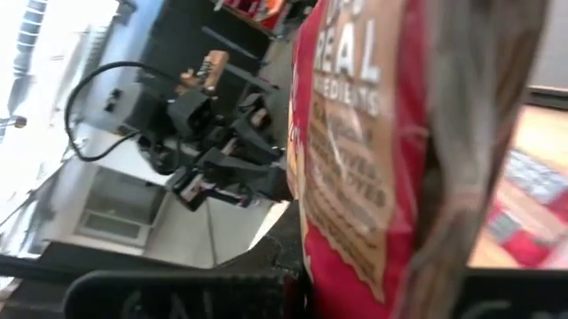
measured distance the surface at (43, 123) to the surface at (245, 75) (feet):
10.2
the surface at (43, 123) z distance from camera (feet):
12.8
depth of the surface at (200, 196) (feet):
1.3
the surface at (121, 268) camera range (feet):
9.8
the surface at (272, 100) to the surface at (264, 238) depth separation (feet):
10.4
